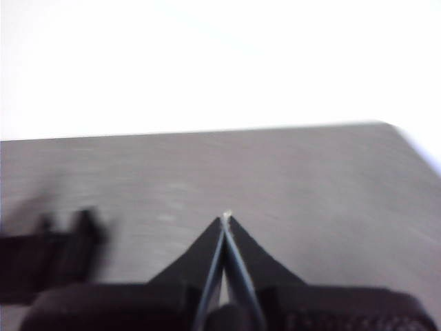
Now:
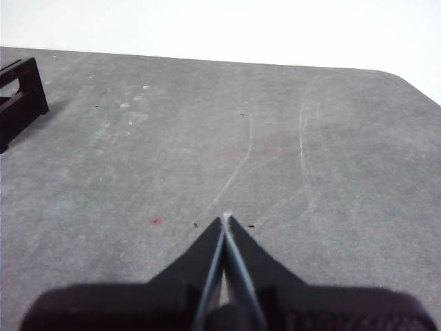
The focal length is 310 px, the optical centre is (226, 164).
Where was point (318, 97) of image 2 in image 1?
[323, 173]
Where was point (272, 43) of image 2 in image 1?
[274, 109]
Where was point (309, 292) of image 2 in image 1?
on the gripper
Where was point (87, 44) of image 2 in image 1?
[103, 127]
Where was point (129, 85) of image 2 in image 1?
[154, 182]
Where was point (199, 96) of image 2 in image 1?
[219, 188]
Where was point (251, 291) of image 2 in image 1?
on the gripper
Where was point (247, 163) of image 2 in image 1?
hidden
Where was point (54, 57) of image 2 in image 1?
[76, 148]
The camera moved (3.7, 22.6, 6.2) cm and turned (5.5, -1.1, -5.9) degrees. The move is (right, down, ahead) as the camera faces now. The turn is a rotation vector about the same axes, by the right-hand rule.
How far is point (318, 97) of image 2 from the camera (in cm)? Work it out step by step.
In image 1: (323, 173)
Lens distortion: small
Corrected for the turn = (323, 173) rotated by (-5.5, 1.1, 5.9) degrees = (327, 213)
Shift in y = 213 - 97 = 116 px
Pixels from centre = 213 - 164 = 49 px
Depth = (focal length * move down - pixels from centre * move ahead) / shift = (310 * 22.6 - 49 * 6.2) / 116 = (7006 - 303.8) / 116 = 6702.2 / 116 = 57.8 cm
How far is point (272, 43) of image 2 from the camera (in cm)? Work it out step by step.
In image 1: (274, 109)
Lens distortion: small
Corrected for the turn = (274, 109) rotated by (-5.5, 1.1, 5.9) degrees = (283, 145)
Shift in y = 145 - 43 = 102 px
Pixels from centre = 145 - 164 = -19 px
Depth = (focal length * move down - pixels from centre * move ahead) / shift = (310 * 22.6 - (-19) * 6.2) / 102 = (7006 - (-117.8)) / 102 = 7123.8 / 102 = 69.8 cm
